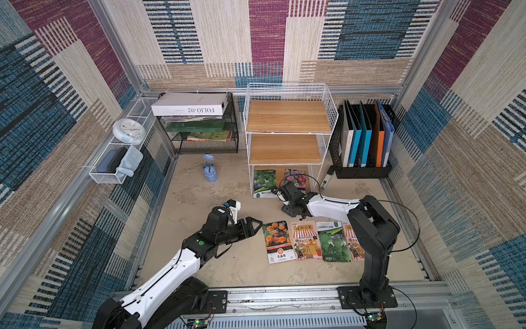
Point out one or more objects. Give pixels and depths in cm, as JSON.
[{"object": "green plastic case", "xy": [216, 126], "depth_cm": 101.6}, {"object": "black file organizer", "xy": [360, 136], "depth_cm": 90.3}, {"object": "blue file folder", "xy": [388, 129], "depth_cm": 88.1}, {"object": "orange file folder", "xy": [380, 152], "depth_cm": 98.8}, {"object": "green and red book", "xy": [225, 136], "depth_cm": 102.2}, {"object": "black mesh document tray", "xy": [181, 146], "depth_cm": 114.3}]
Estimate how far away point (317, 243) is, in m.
0.883
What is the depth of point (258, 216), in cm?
98.3
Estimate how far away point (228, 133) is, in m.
1.063
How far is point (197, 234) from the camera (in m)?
0.631
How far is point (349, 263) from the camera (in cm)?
83.6
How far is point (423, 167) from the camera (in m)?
0.876
